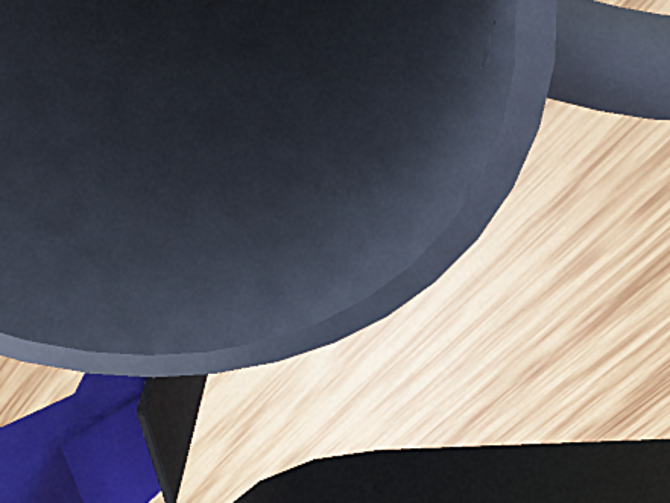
farthest of the spot at 158,70 and the spot at 572,275: the spot at 572,275
depth reading for the mug at pixel 221,79: 5.3 inches
measured depth of the spot at 249,411: 9.0 inches
greater camera distance (the spot at 591,366, the spot at 139,32): the spot at 591,366
depth reading for the spot at 249,473: 9.6 inches
